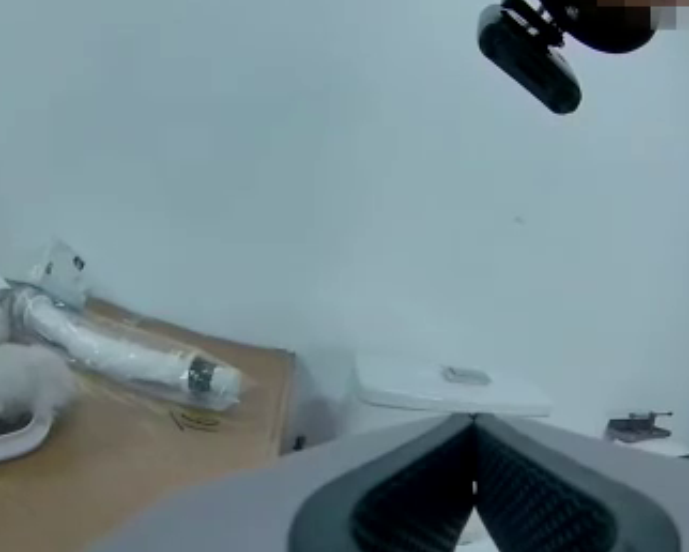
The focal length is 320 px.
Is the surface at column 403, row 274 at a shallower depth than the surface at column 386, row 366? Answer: No.
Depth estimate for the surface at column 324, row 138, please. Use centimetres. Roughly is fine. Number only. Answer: 58
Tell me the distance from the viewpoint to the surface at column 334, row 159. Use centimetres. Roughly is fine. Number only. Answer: 59
